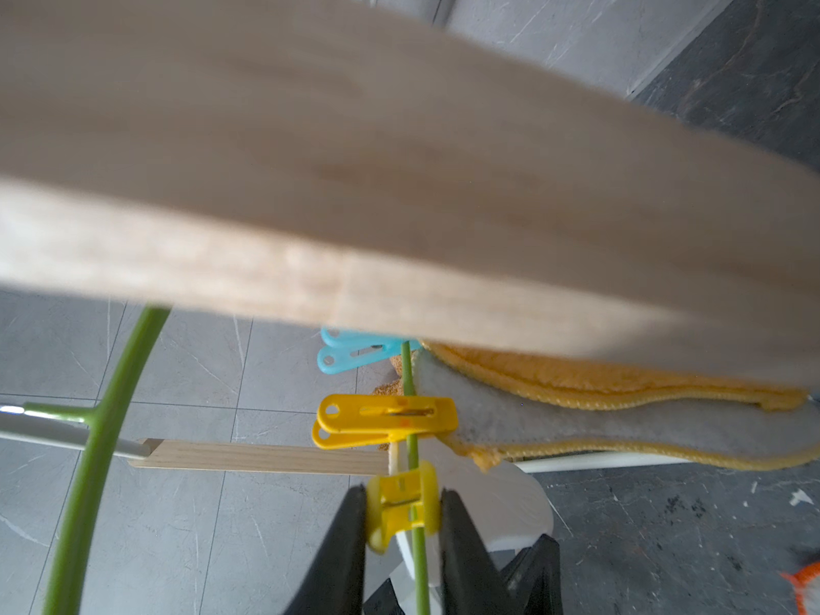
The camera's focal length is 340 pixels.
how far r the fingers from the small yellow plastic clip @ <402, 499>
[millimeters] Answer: about 13 millimeters
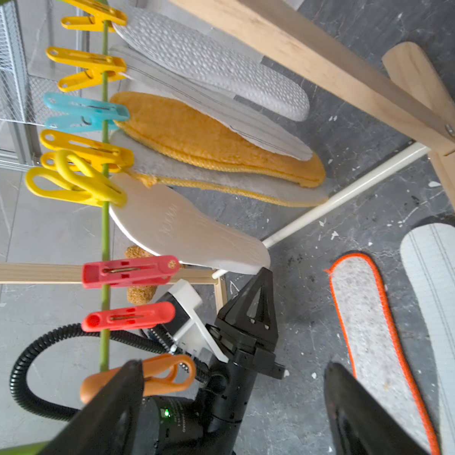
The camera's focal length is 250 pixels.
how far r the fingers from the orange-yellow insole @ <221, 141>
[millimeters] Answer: about 193 millimeters
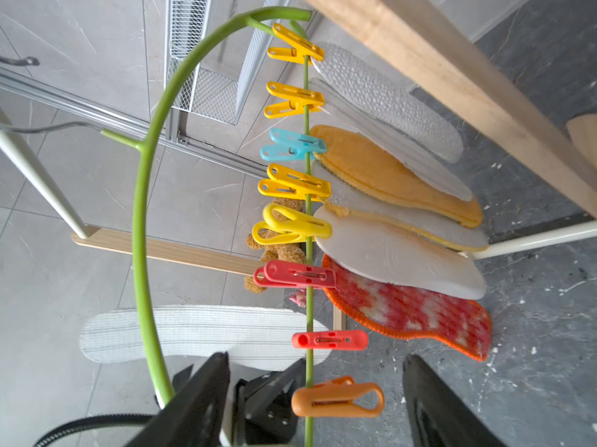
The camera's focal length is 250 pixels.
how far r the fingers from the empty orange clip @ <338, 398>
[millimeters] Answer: about 76 millimeters
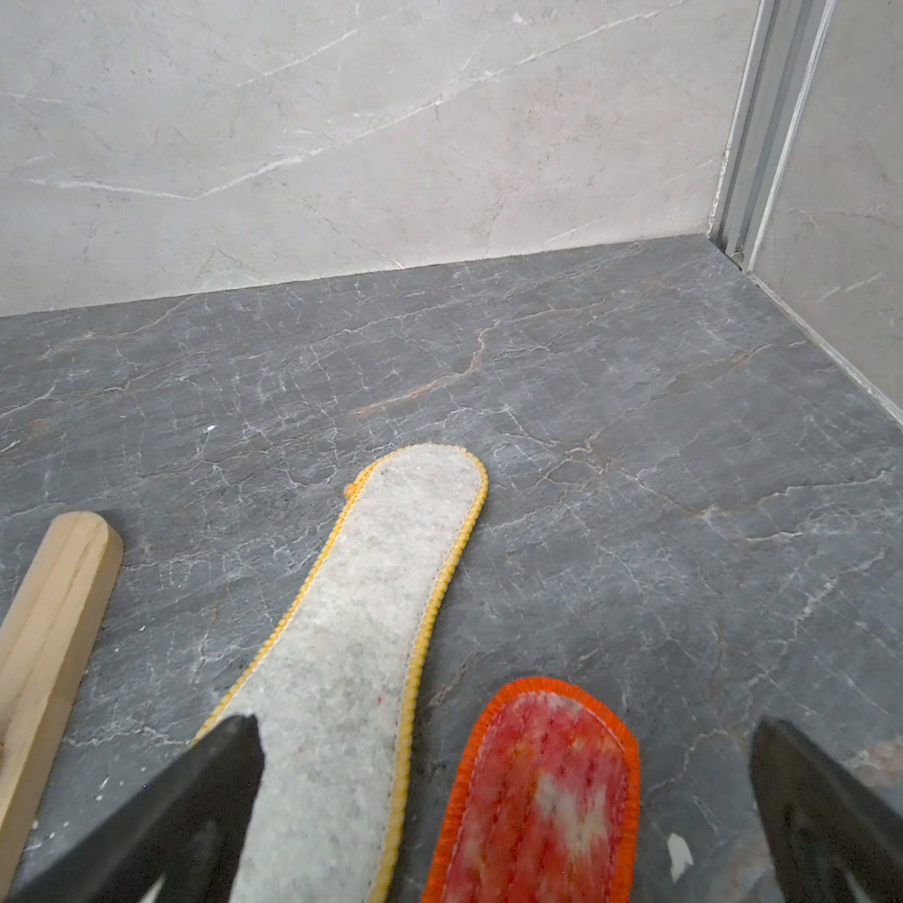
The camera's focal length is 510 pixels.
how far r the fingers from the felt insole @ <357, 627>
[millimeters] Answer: about 113 millimeters
